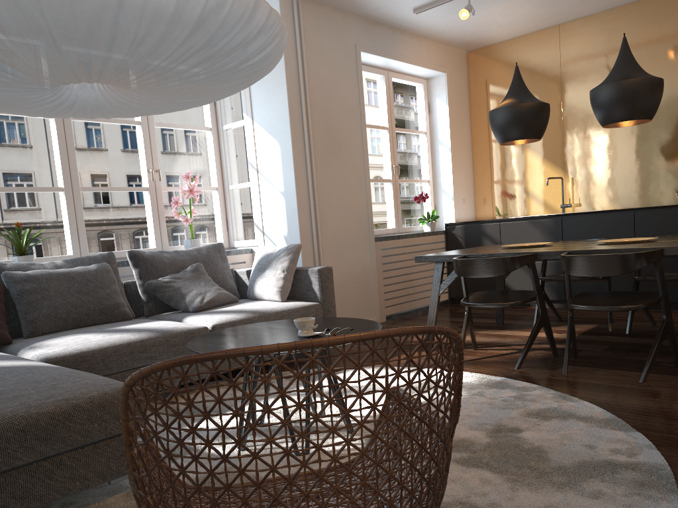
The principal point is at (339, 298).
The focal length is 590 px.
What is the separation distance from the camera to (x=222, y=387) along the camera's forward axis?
141 inches

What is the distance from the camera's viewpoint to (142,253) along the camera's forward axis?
4161mm

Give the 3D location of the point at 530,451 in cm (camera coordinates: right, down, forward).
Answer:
(73, 58, 223)

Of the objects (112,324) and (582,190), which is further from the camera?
(582,190)

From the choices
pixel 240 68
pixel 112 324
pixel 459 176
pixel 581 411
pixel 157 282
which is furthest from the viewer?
pixel 459 176

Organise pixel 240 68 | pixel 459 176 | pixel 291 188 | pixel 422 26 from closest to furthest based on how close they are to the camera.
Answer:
1. pixel 240 68
2. pixel 291 188
3. pixel 422 26
4. pixel 459 176

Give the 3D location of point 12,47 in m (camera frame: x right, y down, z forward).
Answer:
(-0.90, -0.69, 1.62)

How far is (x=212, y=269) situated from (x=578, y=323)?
9.67ft

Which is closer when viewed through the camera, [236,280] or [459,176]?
[236,280]

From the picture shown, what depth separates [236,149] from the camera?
50954 millimetres

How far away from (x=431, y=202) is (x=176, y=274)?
339cm

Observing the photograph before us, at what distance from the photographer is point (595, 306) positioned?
3.12 m

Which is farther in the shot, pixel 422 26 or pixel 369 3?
pixel 422 26

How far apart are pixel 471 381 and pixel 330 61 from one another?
316 cm

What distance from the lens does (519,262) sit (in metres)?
3.44

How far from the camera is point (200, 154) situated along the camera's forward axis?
52126 mm

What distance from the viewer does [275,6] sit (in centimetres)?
462

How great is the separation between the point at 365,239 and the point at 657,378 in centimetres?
289

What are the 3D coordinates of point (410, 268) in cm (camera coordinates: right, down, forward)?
(72, -30, 590)

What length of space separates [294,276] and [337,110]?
1.69m

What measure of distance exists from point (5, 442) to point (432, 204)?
5.47 m

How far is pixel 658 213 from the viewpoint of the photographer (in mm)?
4913

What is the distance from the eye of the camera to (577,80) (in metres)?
5.87
